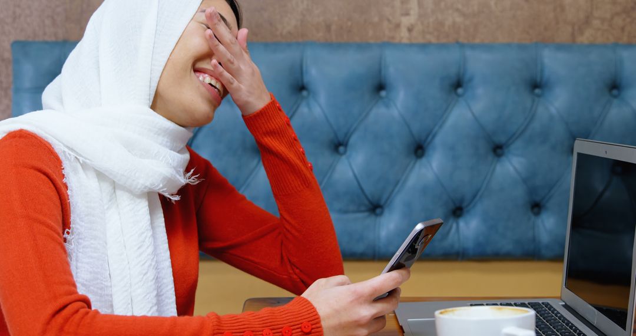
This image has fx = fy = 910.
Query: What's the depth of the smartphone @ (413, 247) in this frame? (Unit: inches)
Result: Around 48.4 inches
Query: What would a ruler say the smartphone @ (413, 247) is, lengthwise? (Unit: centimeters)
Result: Around 14.0 centimeters
